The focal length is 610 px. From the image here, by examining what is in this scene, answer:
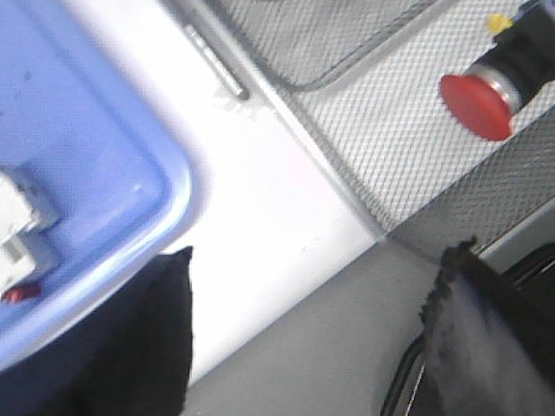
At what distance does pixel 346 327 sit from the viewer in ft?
3.676

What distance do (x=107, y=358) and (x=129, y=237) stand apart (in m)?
0.284

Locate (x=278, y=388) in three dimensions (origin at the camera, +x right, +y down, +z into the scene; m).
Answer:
(0.002, 0.321, 1.132)

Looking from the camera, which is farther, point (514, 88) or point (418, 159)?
point (418, 159)

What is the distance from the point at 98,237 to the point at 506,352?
12.73 inches

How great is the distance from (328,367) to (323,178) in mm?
808

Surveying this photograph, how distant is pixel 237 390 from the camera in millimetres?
1140

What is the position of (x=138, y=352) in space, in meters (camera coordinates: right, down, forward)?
(-0.020, 0.021, 0.094)

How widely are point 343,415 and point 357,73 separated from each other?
0.874 m

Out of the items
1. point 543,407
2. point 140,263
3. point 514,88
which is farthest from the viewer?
point 140,263

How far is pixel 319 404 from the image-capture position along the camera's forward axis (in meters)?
1.126

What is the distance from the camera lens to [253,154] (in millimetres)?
379

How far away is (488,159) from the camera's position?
1.202 ft

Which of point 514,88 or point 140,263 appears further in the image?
point 140,263

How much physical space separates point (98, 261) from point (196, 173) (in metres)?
0.076

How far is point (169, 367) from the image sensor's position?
0.109 m

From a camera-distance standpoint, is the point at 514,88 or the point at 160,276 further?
the point at 514,88

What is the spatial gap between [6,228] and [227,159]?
0.128 meters

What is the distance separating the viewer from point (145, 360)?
97mm

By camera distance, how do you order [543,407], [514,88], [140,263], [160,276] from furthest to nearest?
[140,263]
[514,88]
[160,276]
[543,407]

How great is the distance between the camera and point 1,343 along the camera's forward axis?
1.168ft

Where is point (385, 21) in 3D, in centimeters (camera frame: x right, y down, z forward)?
(6.6, -11.3, 35.7)

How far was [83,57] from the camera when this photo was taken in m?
0.351
